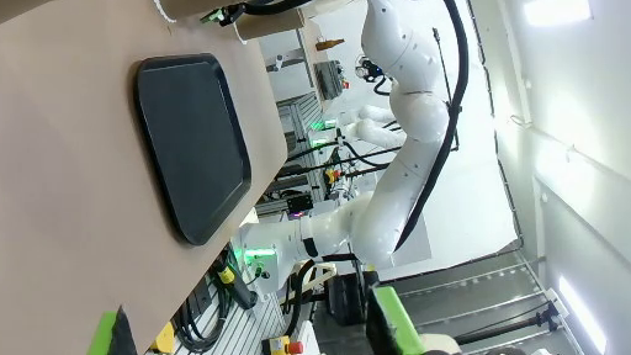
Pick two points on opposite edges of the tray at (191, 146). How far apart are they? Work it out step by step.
Real size ≈ 28.1 cm
Edges: (169, 57), (219, 226)
Size in pixels = √((219 - 169)² + (226 - 57)²) = 176 px
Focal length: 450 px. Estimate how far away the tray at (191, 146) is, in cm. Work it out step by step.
Distance = focal length · real size / size in pixels = 450 · 28.1 / 176 = 71.8 cm
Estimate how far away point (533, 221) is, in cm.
393.8
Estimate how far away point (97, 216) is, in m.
0.422
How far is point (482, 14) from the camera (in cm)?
375.0
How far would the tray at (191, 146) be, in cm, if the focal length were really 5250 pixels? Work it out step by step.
Distance = focal length · real size / size in pixels = 5250 · 28.1 / 176 = 838.2 cm
